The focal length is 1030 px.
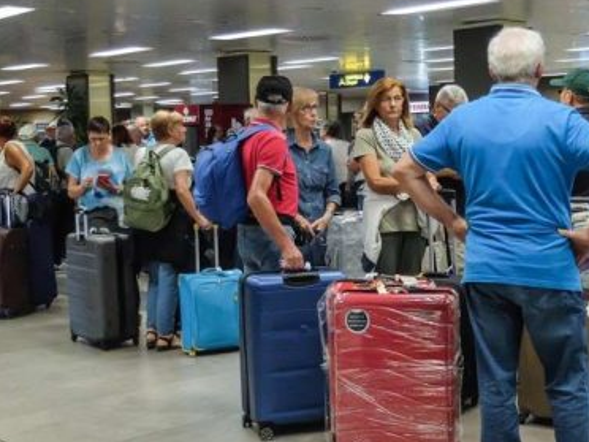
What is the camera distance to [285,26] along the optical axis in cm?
1283

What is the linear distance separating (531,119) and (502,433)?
38.5 inches

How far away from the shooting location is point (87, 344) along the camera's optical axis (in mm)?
6745

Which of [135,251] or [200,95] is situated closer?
[135,251]

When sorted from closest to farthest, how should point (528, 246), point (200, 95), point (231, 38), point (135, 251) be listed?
point (528, 246) < point (135, 251) < point (231, 38) < point (200, 95)

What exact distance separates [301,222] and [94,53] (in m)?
12.1

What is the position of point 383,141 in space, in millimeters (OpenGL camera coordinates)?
(419, 372, -4815)

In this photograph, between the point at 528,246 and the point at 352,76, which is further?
the point at 352,76

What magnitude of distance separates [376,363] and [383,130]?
60.0 inches

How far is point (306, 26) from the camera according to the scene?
12842mm

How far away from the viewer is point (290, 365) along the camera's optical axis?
14.0 ft

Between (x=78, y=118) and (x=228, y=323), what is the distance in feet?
36.7

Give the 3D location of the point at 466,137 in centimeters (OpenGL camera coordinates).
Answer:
(53, 26, -313)

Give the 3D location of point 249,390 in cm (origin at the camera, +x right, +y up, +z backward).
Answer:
(-19, -73, -443)

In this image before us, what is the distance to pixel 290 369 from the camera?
429cm

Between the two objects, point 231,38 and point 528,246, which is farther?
point 231,38

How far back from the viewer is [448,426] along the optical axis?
143 inches

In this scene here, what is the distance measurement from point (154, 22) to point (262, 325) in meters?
8.89

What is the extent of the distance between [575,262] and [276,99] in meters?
1.95

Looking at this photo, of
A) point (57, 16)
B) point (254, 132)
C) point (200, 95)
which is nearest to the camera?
point (254, 132)

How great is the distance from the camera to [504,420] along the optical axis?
10.3 feet

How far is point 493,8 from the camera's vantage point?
444 inches

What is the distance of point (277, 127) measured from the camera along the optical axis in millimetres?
4676
